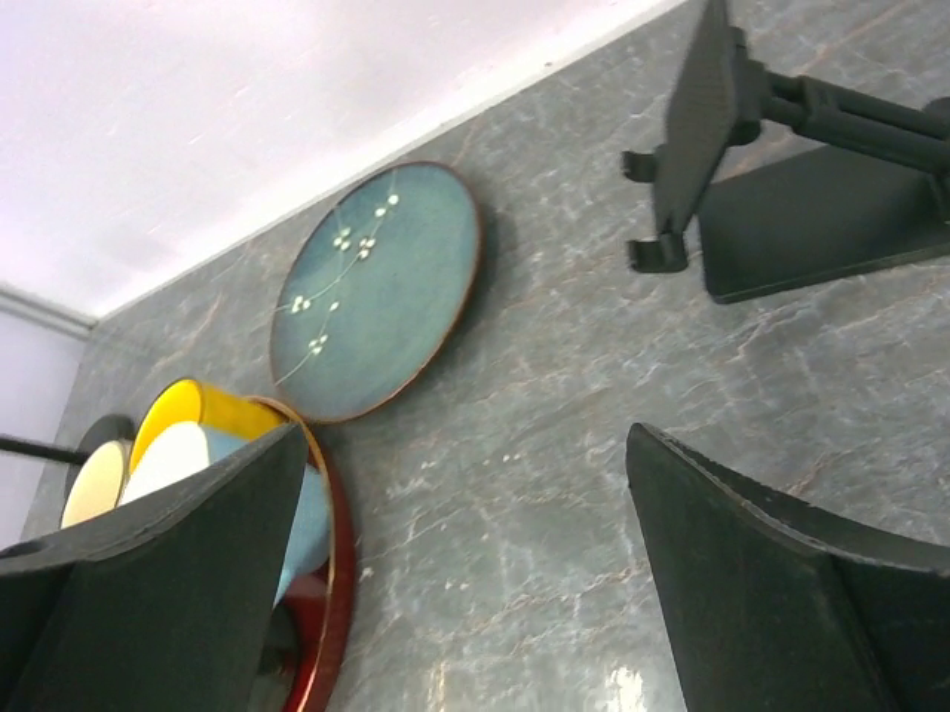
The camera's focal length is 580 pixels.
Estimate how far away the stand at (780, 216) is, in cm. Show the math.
Physical size ≈ 9.8 cm
Edges: (744, 298), (838, 87)
Size in the image = √((838 - 744)² + (298 - 87)²) = 231 px
Depth = focal length · physical size / size in the image = 580 · 9.8 / 231 = 24.6 cm
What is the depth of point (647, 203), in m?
0.339
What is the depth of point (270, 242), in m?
0.599
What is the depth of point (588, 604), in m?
0.273
